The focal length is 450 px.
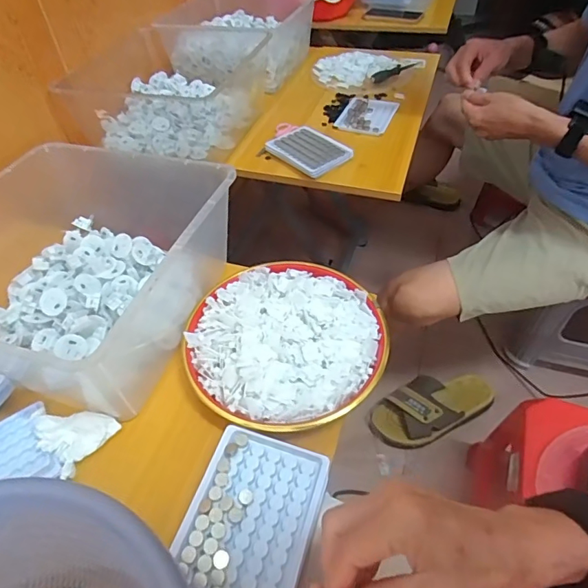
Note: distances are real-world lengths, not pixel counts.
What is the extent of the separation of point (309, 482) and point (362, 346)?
147mm

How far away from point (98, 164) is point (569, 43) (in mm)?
823

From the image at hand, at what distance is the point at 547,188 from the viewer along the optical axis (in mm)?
813

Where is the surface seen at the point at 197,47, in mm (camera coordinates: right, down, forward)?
(-201, -514, 900)

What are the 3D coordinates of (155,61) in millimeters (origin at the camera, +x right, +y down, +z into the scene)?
(-294, -494, 916)

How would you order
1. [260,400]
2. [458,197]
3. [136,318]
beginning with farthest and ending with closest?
1. [458,197]
2. [136,318]
3. [260,400]

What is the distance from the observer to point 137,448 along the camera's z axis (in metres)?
0.47

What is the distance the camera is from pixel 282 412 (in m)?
0.44

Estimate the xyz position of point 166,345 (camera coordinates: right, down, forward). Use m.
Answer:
(-0.145, 0.057, 0.514)

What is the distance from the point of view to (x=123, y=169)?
0.66 metres

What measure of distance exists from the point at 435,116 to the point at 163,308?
2.962 feet

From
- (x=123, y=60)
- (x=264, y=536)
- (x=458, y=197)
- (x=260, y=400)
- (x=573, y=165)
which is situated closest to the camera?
(x=264, y=536)

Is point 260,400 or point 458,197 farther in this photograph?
point 458,197

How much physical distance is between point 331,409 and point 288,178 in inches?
16.98

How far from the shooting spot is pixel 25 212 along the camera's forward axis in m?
0.66

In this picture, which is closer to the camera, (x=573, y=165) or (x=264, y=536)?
(x=264, y=536)

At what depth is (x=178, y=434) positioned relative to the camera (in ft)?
1.60

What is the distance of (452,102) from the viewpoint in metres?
1.09

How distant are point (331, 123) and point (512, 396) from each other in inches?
25.87

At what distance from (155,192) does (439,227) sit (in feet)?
3.13

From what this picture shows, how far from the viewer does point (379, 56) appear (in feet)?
3.24

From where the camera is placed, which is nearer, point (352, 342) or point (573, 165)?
point (352, 342)

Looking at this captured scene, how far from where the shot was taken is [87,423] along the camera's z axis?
0.45 meters
